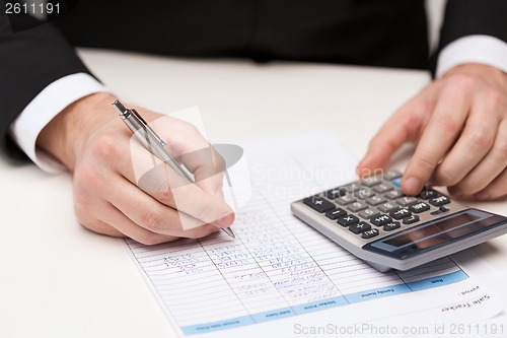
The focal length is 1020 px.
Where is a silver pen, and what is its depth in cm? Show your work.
Position in the image: (153, 143)
Endpoints: (116, 100), (235, 237)
Size in pixels = sqrt((235 - 116)^2 + (237 - 100)^2) = 181 px
Real size ≈ 11.1 cm
Depth = focal length * real size / size in pixels = 1020 * 11.1 / 181 = 62.6 cm
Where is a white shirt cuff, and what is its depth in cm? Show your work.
Position in the image: (47, 114)
Endpoints: (24, 151), (80, 73)
Size in pixels = sqrt((80 - 24)^2 + (151 - 73)^2) = 96 px
Real size ≈ 6.9 cm
Depth = focal length * real size / size in pixels = 1020 * 6.9 / 96 = 73.3 cm
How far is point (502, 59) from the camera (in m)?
0.806
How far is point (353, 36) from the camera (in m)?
0.961
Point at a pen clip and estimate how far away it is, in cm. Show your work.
Position in the image: (147, 127)
Endpoints: (130, 109), (164, 145)
Size in pixels = sqrt((164 - 130)^2 + (145 - 109)^2) = 50 px
Real size ≈ 3.1 cm
Depth = focal length * real size / size in pixels = 1020 * 3.1 / 50 = 63.2 cm
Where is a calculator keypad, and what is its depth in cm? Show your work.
Position in the image: (376, 205)
Endpoints: (305, 204), (450, 202)
Size in pixels = sqrt((450 - 305)^2 + (204 - 202)^2) = 145 px
Real size ≈ 9.4 cm
Depth = focal length * real size / size in pixels = 1020 * 9.4 / 145 = 66.1 cm
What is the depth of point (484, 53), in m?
0.805
